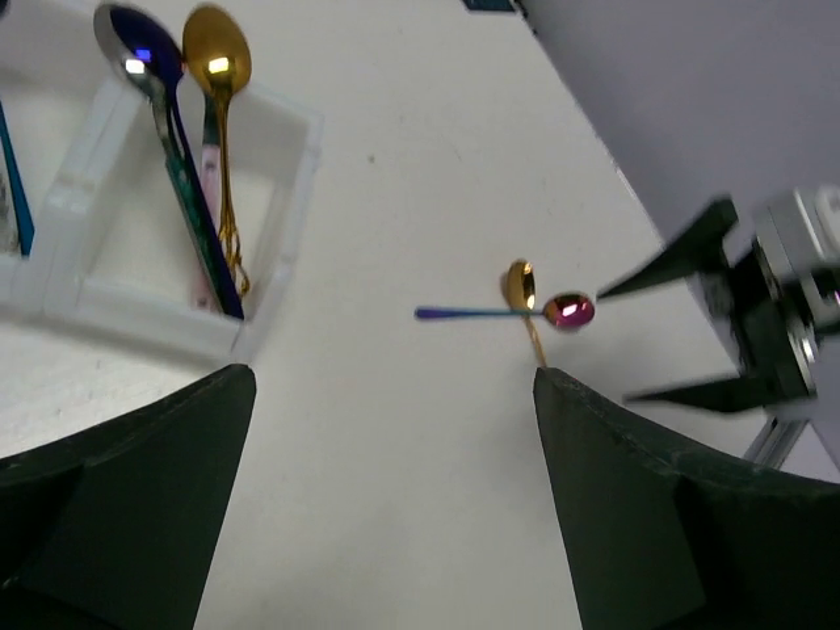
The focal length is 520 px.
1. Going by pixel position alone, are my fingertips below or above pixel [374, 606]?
In the shot, the fingertips are above pixel [374, 606].
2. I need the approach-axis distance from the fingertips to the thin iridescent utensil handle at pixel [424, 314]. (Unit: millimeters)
It's 210 millimeters.
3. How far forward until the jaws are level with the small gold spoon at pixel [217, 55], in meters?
Around 0.264 meters to go.
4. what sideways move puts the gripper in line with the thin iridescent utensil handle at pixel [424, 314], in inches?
0.6 inches right or so.
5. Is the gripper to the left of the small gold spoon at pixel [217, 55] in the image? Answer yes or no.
no
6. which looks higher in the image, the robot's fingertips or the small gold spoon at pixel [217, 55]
In the image, the small gold spoon at pixel [217, 55] appears higher than the robot's fingertips.
